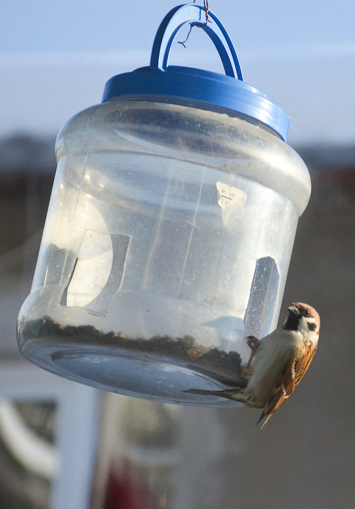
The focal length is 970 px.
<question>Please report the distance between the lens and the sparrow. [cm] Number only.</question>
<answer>77.6</answer>
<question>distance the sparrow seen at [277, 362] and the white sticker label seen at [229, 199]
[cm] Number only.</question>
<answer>13.7</answer>
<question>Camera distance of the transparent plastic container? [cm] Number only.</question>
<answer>76.1</answer>
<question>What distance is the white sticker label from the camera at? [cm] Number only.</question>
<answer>79.1</answer>
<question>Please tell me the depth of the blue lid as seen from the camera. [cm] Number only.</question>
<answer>76.3</answer>
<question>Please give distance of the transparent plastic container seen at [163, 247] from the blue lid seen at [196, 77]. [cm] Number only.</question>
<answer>13.6</answer>
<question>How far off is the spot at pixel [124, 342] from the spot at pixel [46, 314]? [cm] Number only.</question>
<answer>7.7</answer>
